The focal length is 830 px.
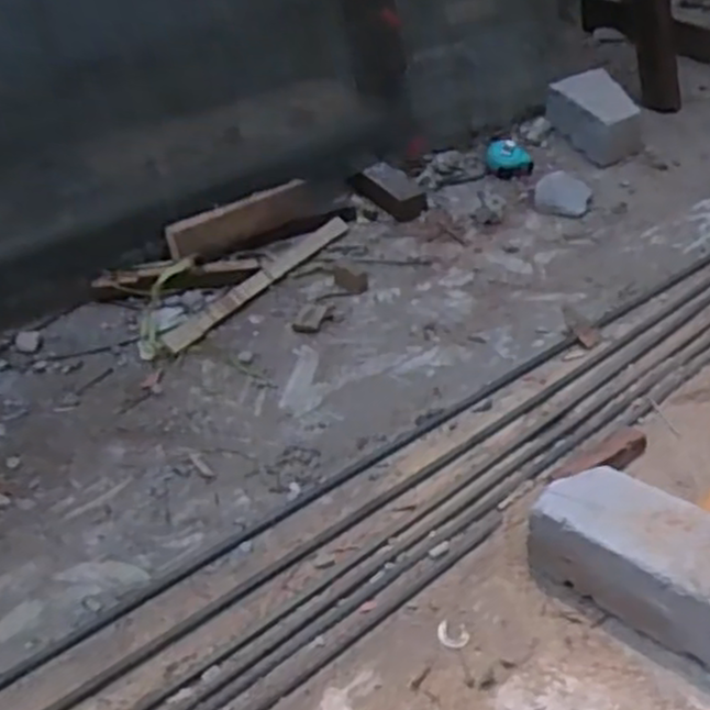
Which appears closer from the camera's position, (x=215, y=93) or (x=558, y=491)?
(x=558, y=491)

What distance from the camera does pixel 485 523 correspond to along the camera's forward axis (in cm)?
92.9

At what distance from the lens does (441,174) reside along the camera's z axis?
1594mm

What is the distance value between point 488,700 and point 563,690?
2.86 inches

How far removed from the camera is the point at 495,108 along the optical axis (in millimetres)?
1775

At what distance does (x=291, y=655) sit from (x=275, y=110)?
1.287 m

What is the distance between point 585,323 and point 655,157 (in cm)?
59.1

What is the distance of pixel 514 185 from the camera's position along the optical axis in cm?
151.2

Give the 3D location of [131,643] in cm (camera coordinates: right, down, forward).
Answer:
(-22.1, 28.8, 86.6)

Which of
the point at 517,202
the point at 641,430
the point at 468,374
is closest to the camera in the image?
the point at 641,430

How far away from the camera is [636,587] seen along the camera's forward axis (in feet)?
2.572

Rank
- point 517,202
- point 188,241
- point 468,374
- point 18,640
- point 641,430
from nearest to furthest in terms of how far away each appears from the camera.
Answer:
1. point 18,640
2. point 641,430
3. point 468,374
4. point 188,241
5. point 517,202

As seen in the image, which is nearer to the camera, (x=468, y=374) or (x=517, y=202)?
(x=468, y=374)

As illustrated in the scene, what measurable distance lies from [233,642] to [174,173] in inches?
36.97

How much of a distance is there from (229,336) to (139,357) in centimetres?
13.0

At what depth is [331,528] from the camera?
944 mm

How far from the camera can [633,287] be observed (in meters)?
1.260

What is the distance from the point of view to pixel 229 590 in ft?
2.965

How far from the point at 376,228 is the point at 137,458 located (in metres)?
0.609

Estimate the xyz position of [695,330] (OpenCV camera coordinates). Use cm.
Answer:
(49.9, -3.6, 116.9)

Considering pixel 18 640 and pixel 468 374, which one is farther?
pixel 468 374

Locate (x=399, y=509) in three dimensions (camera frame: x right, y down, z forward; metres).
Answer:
(0.053, 0.178, 0.961)

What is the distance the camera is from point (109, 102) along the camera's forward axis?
1.624 metres
